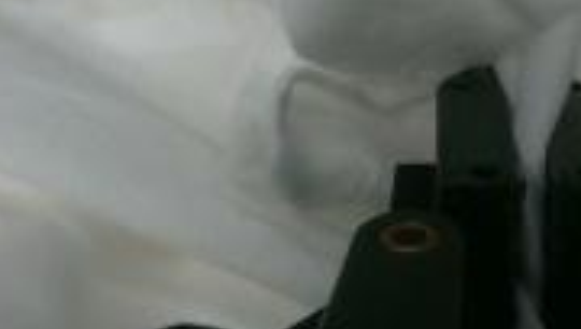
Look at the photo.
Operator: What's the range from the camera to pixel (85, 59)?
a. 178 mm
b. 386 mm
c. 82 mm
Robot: a
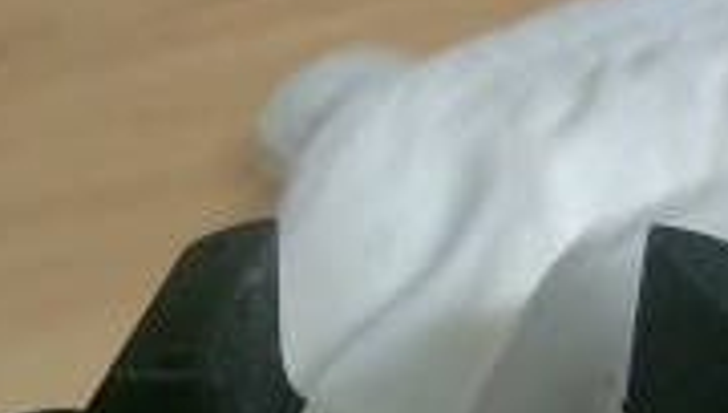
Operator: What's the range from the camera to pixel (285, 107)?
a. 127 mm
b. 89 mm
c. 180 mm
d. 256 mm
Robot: d
